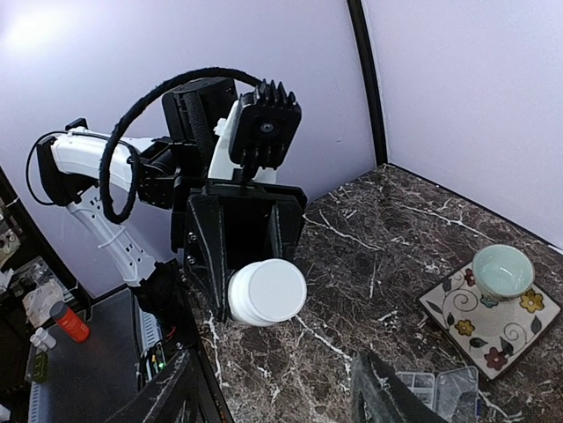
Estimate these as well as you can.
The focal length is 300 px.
deeper object, the pale green bowl at (502, 270) vs the spot at (264, 316): The pale green bowl at (502, 270).
the pill box at (438, 391) distance from viewpoint: 34.7 cm.
the flowered tile at (491, 328) distance from viewpoint: 38.4 cm.
